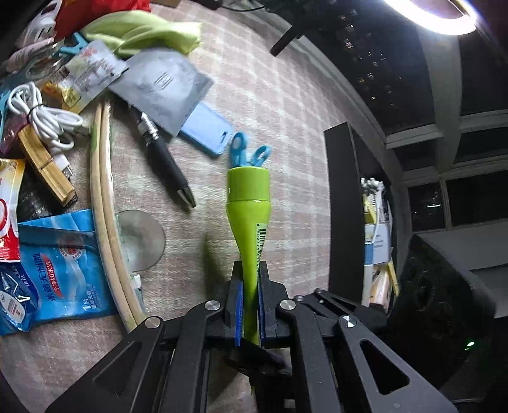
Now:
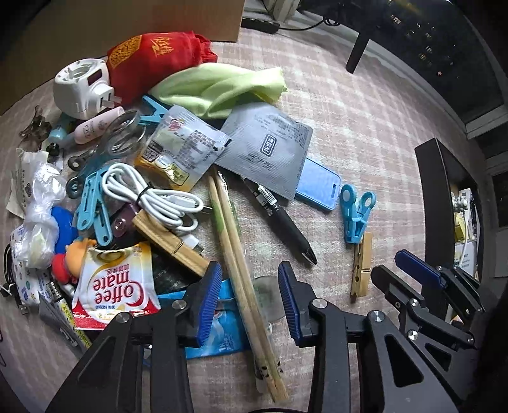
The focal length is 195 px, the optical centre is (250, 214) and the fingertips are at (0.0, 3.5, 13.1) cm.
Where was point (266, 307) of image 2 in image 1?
[134, 253]
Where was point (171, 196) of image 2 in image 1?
[58, 113]
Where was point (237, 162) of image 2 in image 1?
[128, 90]
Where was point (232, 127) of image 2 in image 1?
[136, 61]
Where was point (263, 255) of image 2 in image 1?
[134, 189]
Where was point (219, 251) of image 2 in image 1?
[89, 177]
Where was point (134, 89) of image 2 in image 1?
[71, 26]
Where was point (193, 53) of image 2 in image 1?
[131, 1]
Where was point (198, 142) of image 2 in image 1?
[99, 67]
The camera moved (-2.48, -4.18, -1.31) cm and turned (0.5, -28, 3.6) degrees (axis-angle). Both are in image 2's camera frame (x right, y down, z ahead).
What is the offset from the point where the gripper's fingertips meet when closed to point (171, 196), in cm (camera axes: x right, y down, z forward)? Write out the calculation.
In image 1: (58, 113)
Lens distortion: too large to triangulate
Depth ≈ 12.2 cm
Right of the camera ≈ -5.3 cm
Down from the camera ≈ -1.2 cm
From the fingertips = (right, down, depth) − fingertips = (-5.3, -1.2, 12.2) − (0.0, 3.5, 13.1) = (-5.3, -4.7, -0.9) cm
Between the fingers? no
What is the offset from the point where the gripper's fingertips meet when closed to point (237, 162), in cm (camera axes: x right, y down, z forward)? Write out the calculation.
In image 1: (128, 90)
Lens distortion: too large to triangulate
Depth ≈ 13.2 cm
Right of the camera = (x − centre x) × depth ÷ focal length = (237 − 250) × 13.2 ÷ 195 = -0.9 cm
Down from the camera = (y − centre y) × depth ÷ focal length = (162 − 214) × 13.2 ÷ 195 = -3.5 cm
From the fingertips = (right, down, depth) − fingertips = (-0.9, -3.5, 13.2) − (0.0, 3.5, 13.1) = (-0.9, -7.0, 0.1) cm
Between the fingers? no
